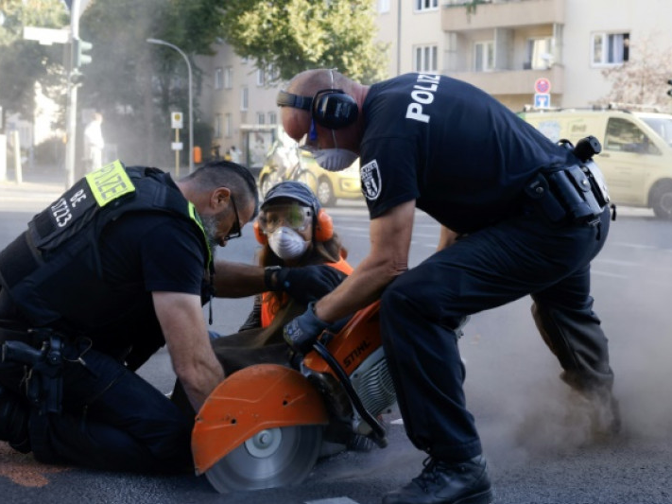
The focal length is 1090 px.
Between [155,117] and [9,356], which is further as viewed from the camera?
[155,117]

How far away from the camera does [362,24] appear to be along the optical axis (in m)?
37.5

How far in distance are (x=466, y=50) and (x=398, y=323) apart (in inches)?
1829

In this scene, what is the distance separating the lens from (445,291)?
353 centimetres

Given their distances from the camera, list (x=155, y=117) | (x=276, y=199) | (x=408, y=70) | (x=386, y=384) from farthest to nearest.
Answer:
(x=155, y=117) → (x=408, y=70) → (x=276, y=199) → (x=386, y=384)

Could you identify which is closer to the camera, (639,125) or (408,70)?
(639,125)

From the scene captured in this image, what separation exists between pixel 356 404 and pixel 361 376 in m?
0.10

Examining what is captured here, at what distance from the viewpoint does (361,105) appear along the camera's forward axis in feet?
12.0

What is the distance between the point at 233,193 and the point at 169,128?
56.9 meters

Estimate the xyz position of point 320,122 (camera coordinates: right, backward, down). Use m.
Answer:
(-0.05, -3.63, -0.43)

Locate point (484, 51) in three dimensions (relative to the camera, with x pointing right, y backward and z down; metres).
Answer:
(6.54, -48.18, -8.84)

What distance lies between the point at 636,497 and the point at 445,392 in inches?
32.8

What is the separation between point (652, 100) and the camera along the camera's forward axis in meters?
36.2

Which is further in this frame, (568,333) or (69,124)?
(69,124)

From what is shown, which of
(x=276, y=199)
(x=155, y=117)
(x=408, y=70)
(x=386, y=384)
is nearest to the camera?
(x=386, y=384)

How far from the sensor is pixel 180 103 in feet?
198

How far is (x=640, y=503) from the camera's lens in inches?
148

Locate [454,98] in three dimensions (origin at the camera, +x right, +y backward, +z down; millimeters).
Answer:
(391, -3611, -506)

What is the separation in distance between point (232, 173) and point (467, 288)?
1.23m

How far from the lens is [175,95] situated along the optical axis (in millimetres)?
60348

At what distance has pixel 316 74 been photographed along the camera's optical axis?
375 cm

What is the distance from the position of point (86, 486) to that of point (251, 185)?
1.32 metres

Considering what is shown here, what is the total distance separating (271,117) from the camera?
205 ft
